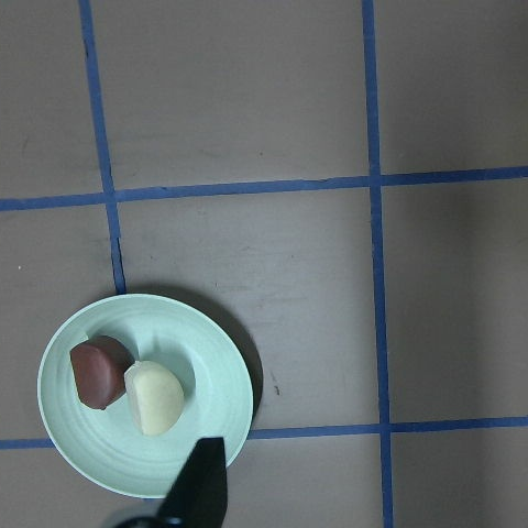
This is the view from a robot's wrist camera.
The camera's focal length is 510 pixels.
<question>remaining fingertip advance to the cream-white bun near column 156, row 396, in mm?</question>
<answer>Roughly 280 mm.</answer>
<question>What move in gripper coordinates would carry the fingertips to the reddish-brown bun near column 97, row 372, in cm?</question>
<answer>Move 22.6 cm left, 6.7 cm down and 28.5 cm forward.</answer>
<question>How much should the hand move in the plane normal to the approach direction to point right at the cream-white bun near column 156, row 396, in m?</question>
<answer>The alignment correction needed for the cream-white bun near column 156, row 396 in the end effector's frame is 0.173 m left and 0.088 m down.</answer>
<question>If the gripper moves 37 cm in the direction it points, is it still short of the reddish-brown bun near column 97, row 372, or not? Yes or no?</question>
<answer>no</answer>
